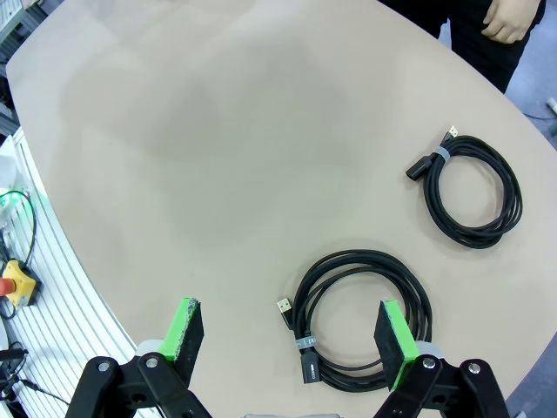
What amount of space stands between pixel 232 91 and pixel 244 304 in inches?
10.77

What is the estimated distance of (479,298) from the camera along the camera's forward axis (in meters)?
0.308

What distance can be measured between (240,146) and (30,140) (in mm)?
433

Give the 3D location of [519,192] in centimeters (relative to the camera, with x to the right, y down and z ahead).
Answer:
(29.4, -2.9, 30.5)

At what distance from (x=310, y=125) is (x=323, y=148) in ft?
0.113

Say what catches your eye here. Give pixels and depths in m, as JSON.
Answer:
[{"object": "larger coil", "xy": [362, 317], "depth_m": 0.324}, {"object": "smaller coil", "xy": [474, 187], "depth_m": 0.333}]

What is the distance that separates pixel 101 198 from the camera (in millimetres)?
396

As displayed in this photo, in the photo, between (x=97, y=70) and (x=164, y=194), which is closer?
(x=164, y=194)

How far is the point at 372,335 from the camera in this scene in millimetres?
318

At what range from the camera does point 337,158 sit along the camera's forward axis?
1.186 feet

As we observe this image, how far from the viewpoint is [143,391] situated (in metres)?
0.085

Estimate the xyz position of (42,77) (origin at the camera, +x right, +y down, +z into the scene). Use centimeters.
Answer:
(-50.2, -29.2, 48.0)

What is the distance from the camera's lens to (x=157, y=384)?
0.081m

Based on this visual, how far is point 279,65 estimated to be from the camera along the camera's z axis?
1.305 ft

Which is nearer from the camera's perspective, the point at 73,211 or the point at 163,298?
the point at 163,298

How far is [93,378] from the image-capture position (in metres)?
0.076

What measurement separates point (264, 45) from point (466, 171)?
326 millimetres

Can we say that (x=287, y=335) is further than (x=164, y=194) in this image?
No
